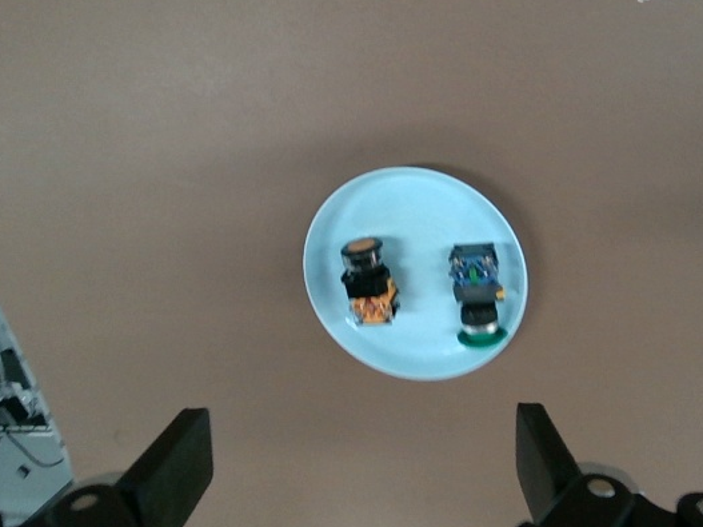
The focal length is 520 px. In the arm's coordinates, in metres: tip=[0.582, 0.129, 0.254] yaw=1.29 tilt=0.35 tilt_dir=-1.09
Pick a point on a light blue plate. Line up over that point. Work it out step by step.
Light blue plate: pixel (420, 210)
Going straight down, the gripper lands at: (471, 198)
Error right in the image: about -0.041 m
Error up in the image: about -0.014 m
Image right, in the arm's axes = (cos(yaw), sin(yaw)) = (cos(1.29), sin(1.29)) = (0.277, 0.961)
Image up, in the arm's axes = (-sin(yaw), cos(yaw)) = (-0.961, 0.277)
Move = error right * image right + error up * image up = -0.041 * (0.277, 0.961) + (-0.014) * (-0.961, 0.277) = (0.002, -0.043) m
Goal = tip + move = (0.582, 0.129) + (0.002, -0.043) = (0.584, 0.086) m
Distance to move = sqrt(0.002^2 + (-0.043)^2) = 0.043 m
Lined up to begin with (within 0.02 m)? 0.043 >= 0.02, so no
